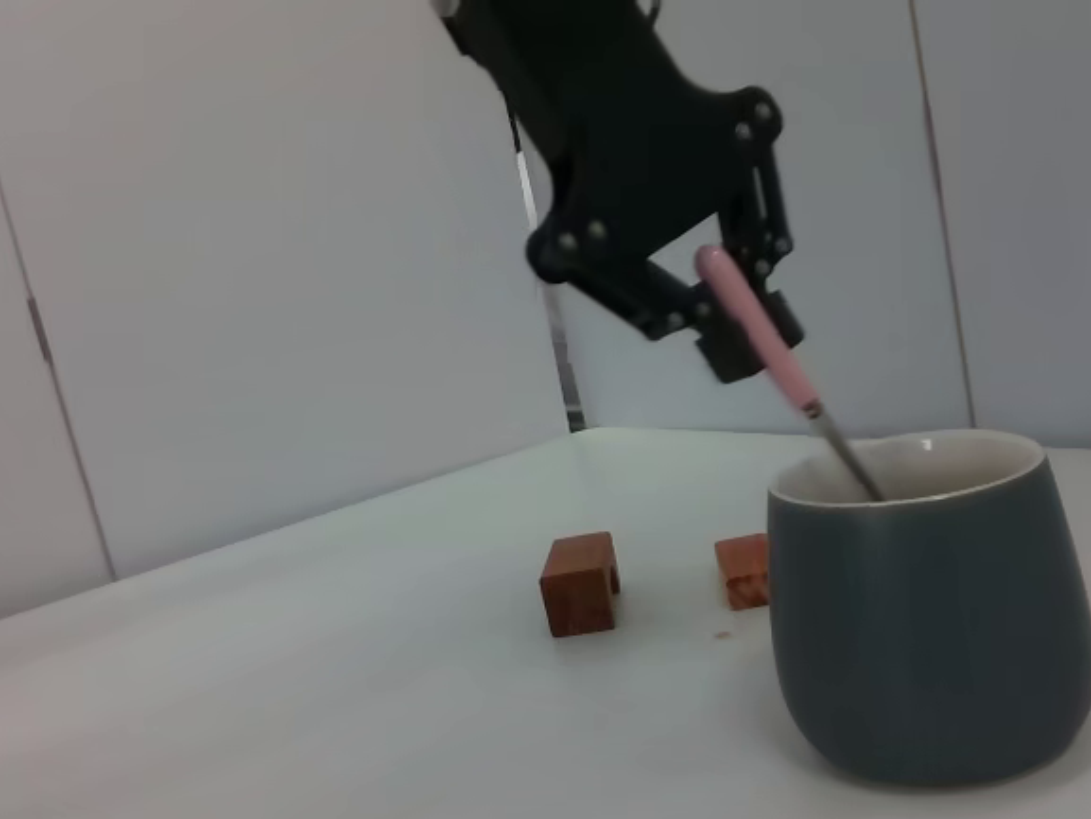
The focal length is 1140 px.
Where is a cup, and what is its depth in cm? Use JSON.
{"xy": [933, 634], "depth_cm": 31.5}
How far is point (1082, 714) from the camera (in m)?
0.330
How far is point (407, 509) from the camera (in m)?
0.867
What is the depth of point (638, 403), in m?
0.962
